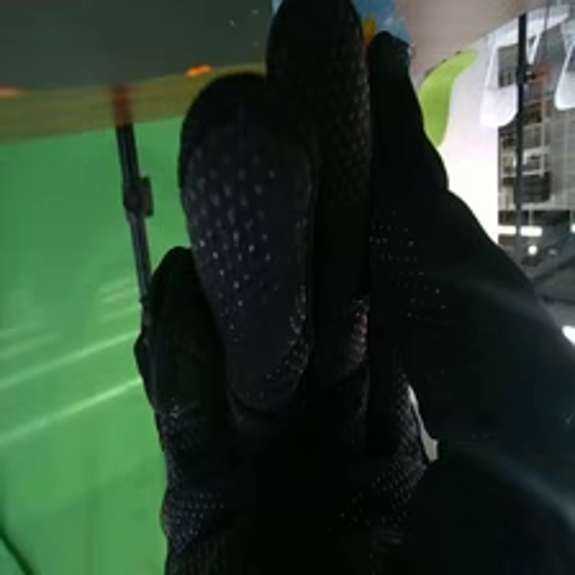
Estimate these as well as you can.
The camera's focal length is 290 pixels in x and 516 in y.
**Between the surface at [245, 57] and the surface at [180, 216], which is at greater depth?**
The farther one is the surface at [180, 216].

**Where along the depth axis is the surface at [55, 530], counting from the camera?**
I'd say 1135 millimetres.

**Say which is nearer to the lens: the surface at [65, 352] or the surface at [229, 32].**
The surface at [229, 32] is closest.

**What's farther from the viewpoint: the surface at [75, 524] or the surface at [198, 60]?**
the surface at [75, 524]

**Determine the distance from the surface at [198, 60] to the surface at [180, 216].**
982 millimetres or so.

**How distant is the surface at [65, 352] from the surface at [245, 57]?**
About 1165 millimetres, straight-line.

